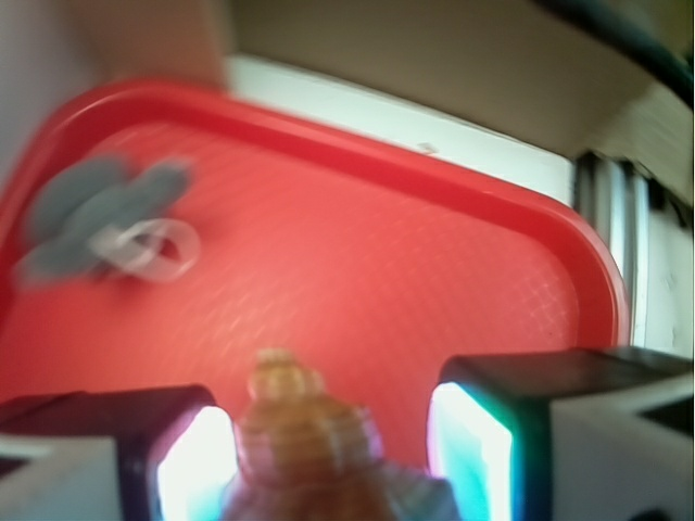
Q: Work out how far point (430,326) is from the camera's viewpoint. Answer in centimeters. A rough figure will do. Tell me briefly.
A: Maybe 17 cm.
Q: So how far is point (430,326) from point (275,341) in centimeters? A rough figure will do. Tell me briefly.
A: About 7 cm.
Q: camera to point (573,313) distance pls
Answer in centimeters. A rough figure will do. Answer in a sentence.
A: I'd say 18 cm.
